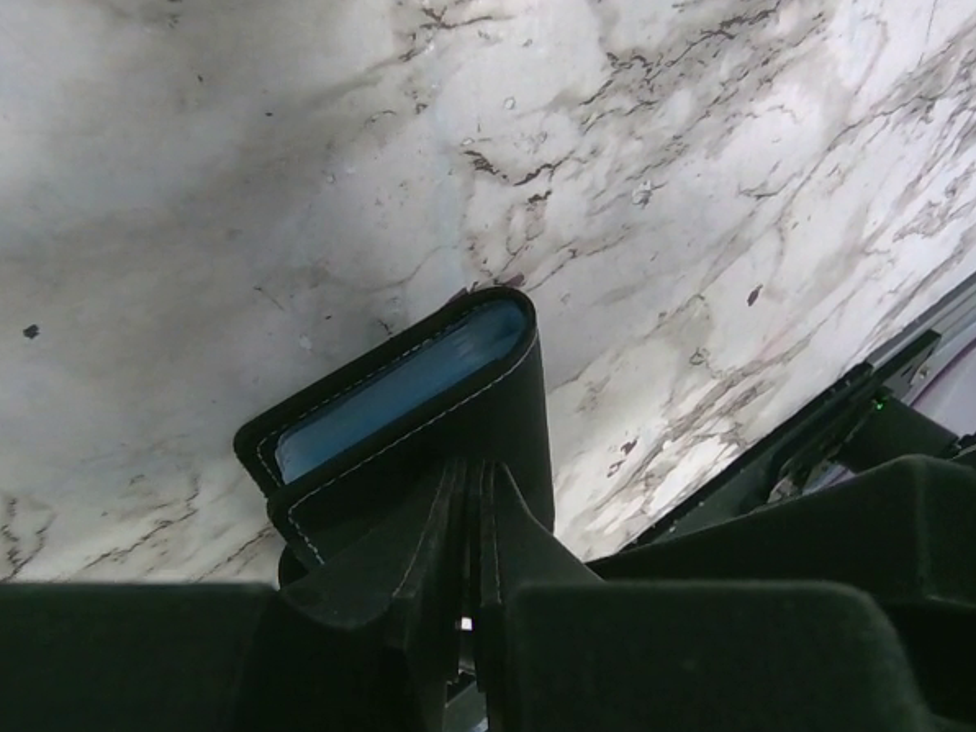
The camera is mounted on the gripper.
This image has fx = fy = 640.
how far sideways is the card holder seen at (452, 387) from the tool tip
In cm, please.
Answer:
0.4 to the left
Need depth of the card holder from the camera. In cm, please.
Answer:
14.0
